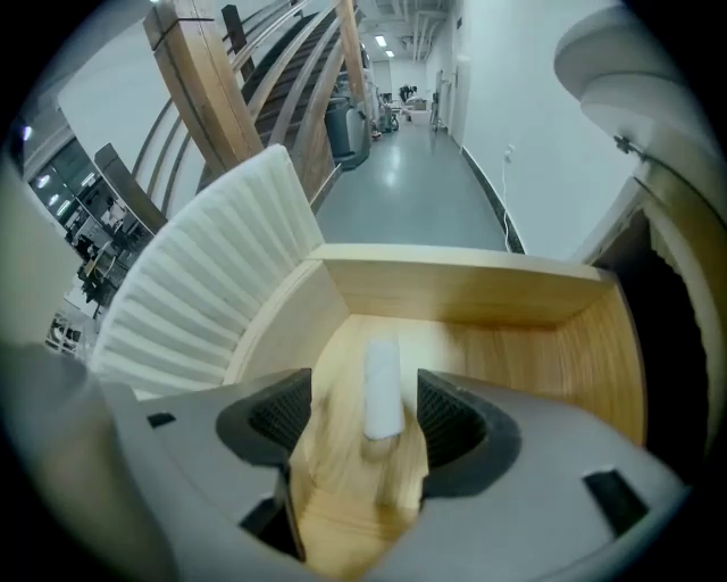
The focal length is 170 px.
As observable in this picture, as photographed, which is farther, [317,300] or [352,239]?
[352,239]

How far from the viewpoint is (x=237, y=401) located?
0.161ft

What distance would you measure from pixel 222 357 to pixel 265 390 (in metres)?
0.06

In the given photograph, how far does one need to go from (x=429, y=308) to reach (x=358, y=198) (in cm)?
132.7

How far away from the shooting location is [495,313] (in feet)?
0.45

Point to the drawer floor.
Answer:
[511, 354]

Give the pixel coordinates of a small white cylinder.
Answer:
[383,385]

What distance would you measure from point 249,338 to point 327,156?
164.5cm

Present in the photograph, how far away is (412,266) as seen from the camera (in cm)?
11.4

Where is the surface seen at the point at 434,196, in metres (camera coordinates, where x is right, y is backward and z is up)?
(0.554, -1.173, 0.714)

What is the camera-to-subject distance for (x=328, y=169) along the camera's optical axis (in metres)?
1.30

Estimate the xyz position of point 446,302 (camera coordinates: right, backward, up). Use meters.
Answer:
(0.074, -0.141, -0.012)

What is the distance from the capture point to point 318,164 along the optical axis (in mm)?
1137

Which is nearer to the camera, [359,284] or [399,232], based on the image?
[359,284]

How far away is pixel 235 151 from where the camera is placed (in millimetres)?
385

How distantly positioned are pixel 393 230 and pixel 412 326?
3.113ft

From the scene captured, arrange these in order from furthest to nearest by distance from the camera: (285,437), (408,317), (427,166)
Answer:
(427,166)
(408,317)
(285,437)

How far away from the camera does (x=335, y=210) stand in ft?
3.98

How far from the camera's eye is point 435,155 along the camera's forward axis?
1633 millimetres
